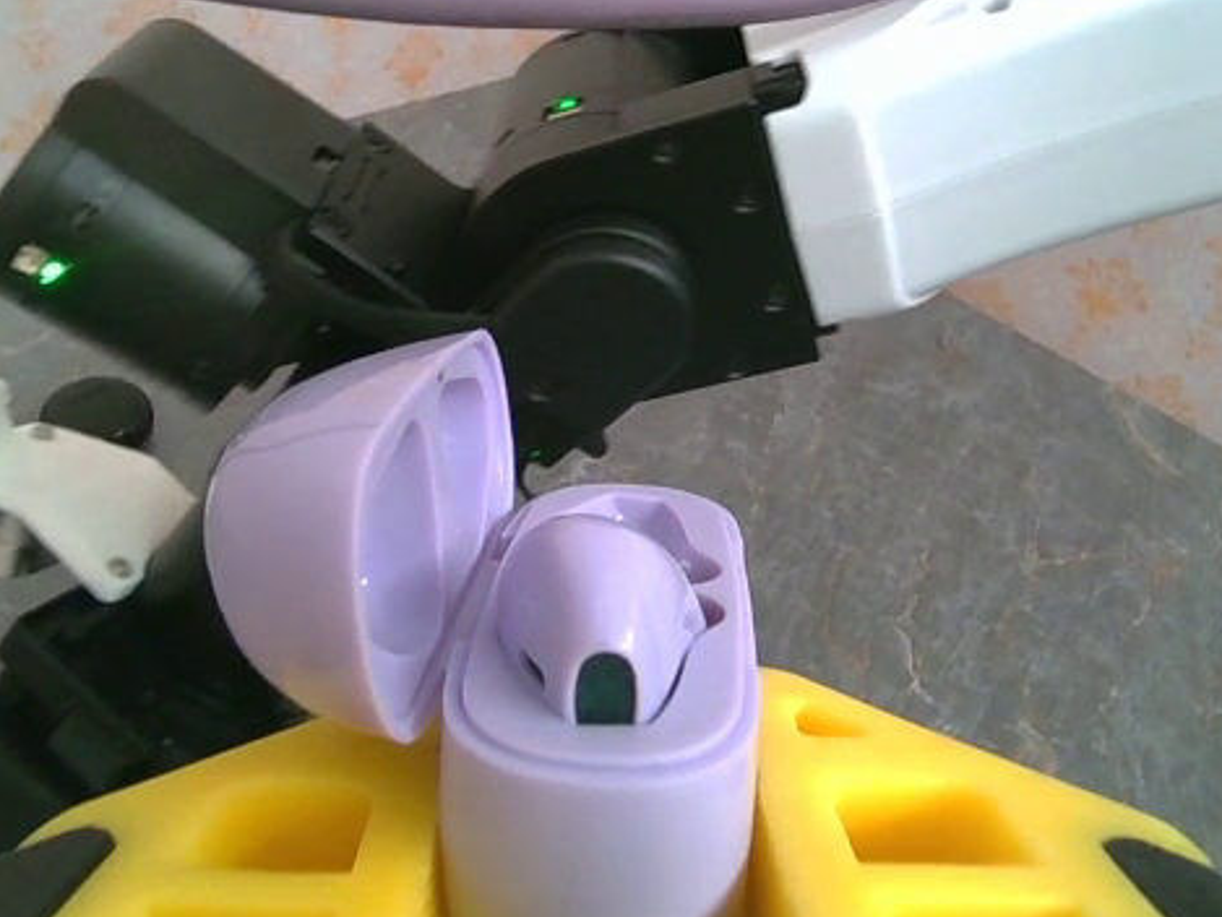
In camera coordinates, the lilac case has a depth of 0.067 m.
The lilac earbud measures 0.013 m across.
From where the picture was taken, the lilac earbud is about 0.060 m away.
